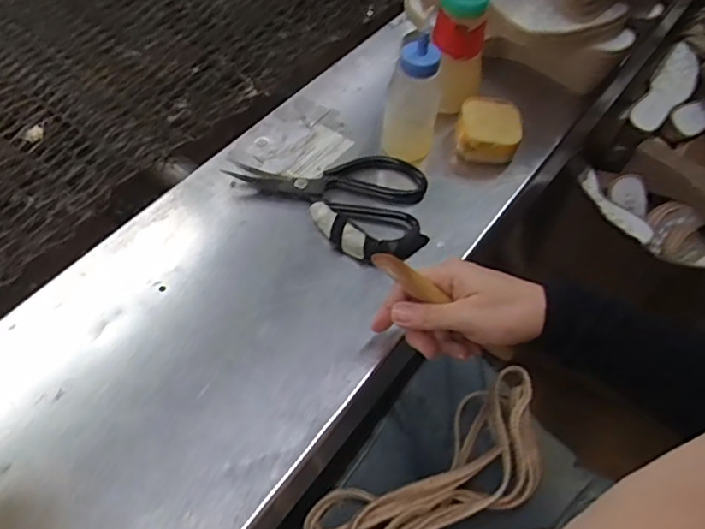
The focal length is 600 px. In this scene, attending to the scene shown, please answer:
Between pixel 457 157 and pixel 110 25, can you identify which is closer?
pixel 457 157

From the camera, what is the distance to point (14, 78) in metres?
0.69

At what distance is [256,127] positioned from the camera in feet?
2.05

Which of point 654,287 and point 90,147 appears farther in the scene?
point 654,287

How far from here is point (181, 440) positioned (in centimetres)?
43.2

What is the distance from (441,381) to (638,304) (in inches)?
18.81

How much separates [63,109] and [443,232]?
1.439 feet

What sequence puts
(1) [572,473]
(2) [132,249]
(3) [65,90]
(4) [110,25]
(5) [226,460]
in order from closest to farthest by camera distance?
(5) [226,460] < (2) [132,249] < (1) [572,473] < (3) [65,90] < (4) [110,25]

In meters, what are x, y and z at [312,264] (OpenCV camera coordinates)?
(-0.035, 0.000, 0.528)

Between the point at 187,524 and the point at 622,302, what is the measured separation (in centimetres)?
75.3

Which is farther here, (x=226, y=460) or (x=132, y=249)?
(x=132, y=249)

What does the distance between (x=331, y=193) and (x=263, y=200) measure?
0.07 m

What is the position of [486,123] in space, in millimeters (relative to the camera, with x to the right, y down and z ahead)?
(129, -135, 576)

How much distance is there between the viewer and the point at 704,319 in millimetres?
911

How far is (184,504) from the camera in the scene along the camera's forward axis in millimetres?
406

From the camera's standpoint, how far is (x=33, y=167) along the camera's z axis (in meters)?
0.61

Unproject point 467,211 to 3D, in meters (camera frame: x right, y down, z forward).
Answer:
(0.110, -0.051, 0.571)

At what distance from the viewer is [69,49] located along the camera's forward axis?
2.355 ft

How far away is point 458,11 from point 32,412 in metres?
0.49

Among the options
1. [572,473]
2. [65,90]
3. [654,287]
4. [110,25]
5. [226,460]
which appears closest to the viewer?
[226,460]

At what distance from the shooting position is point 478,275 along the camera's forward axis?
427 mm

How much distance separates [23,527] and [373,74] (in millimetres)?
549

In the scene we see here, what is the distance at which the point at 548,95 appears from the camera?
707 mm
